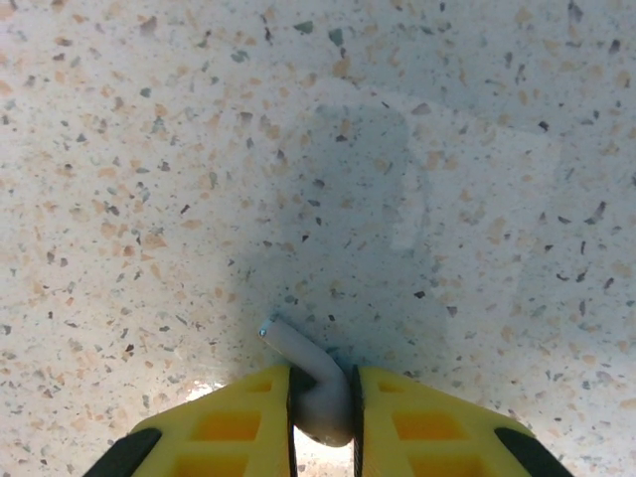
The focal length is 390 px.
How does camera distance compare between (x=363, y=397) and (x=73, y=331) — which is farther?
(x=73, y=331)

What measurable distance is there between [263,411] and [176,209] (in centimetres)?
4.7

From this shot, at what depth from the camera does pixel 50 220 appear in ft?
0.291

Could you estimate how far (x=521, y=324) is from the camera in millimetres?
90

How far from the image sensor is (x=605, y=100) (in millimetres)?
79

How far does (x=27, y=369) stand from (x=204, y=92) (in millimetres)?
82

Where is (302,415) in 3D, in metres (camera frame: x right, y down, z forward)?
(-0.004, 0.040, 0.089)

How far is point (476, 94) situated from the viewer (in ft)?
0.262

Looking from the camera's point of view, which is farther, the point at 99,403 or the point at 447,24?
the point at 99,403

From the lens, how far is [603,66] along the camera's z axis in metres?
0.078

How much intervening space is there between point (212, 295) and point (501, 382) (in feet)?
0.236

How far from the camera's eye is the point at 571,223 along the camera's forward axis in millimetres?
85

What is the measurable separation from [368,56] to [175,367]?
84mm

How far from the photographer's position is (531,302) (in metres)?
0.088

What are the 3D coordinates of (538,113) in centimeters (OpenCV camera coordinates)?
(4.6, -2.7, 8.0)

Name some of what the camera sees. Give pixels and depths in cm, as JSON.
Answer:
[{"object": "pale earbud", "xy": [330, 399], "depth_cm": 8.7}]

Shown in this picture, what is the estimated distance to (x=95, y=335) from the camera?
94 mm
